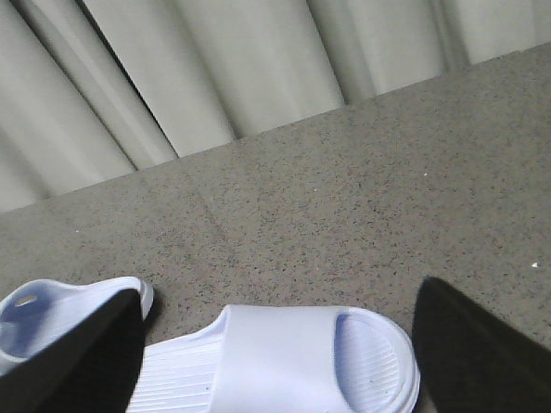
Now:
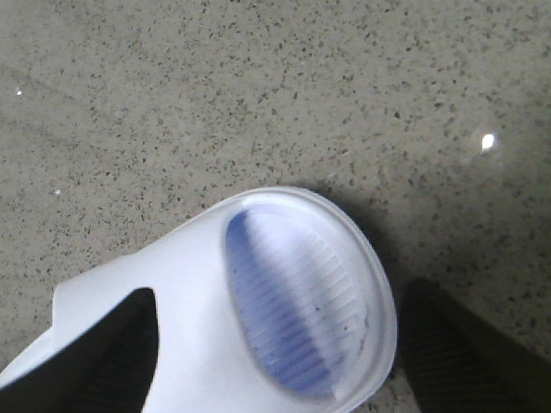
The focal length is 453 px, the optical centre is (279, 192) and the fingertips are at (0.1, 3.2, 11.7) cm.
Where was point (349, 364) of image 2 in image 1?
[381, 408]
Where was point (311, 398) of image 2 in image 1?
out of view
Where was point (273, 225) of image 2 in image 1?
[361, 329]
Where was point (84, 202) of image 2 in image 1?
[232, 278]
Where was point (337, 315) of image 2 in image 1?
[382, 386]
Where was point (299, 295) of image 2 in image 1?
[362, 371]
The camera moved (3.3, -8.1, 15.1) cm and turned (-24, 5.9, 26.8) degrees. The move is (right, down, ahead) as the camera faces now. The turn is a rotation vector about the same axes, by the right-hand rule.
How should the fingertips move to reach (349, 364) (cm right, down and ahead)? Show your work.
Match in image 1: (381, 408)
Lens distortion: small
Corrected for the turn = (381, 408) rotated by (24, -5.9, -26.8) degrees = (364, 157)
Parallax in y = 157 - 364 = -207 px
Pixels from centre = 157 - 192 = -35 px
Depth = (focal length × move down - pixels from centre × move ahead) / parallax = (453 × (-8.1) - (-35) × 15.1) / (-207) = (-3669.3 - (-528.5)) / (-207) = -3140.8 / (-207) = 15.2 cm
Right of the camera = (x - centre x) × depth / focal length = (349 - 279) × 15.2 / 453 = 2.3 cm
Down from the camera = (y - centre y) × depth / focal length = (364 - 192) × 15.2 / 453 = 5.8 cm
Offset = (right, down, depth) - fingertips = (2.3, 5.8, 15.2) - (0.1, 3.2, 11.7) = (2.2, 2.6, 3.5) cm
Would the fingertips close on that exact spot? no
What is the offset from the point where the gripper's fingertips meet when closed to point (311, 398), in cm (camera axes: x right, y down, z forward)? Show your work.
Match in image 1: out of view, so can't triangulate
Depth ≈ 15.1 cm
Right of the camera = (x - centre x) × depth / focal length = (311 - 279) × 15.1 / 453 = 1.1 cm
Down from the camera = (y - centre y) × depth / focal length = (398 - 192) × 15.1 / 453 = 6.9 cm
Offset = (right, down, depth) - fingertips = (1.1, 6.9, 15.1) - (0.1, 3.2, 11.7) = (1.0, 3.7, 3.4) cm
Would the fingertips close on that exact spot? no
